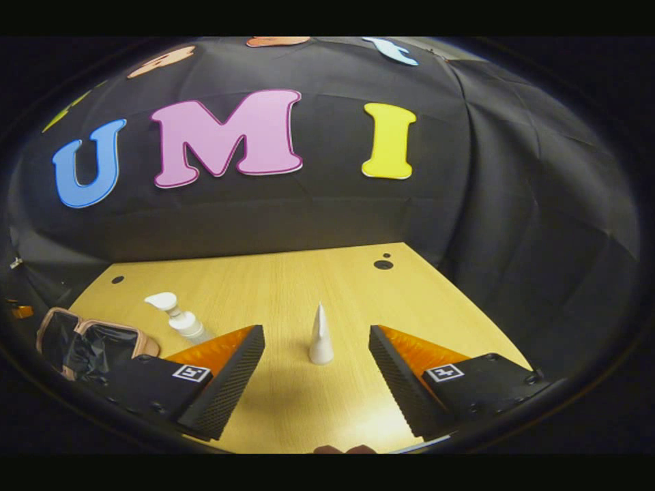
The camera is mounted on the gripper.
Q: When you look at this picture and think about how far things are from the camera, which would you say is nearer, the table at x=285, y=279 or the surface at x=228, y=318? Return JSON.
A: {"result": "surface at x=228, y=318"}
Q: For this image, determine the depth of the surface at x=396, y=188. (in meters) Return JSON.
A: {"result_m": 0.655}
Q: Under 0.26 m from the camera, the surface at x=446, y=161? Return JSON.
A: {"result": false}
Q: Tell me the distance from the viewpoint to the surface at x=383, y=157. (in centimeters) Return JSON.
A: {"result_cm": 58.4}
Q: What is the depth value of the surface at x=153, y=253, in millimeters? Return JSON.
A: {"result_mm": 529}
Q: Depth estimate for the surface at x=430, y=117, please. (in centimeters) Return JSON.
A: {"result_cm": 54.5}
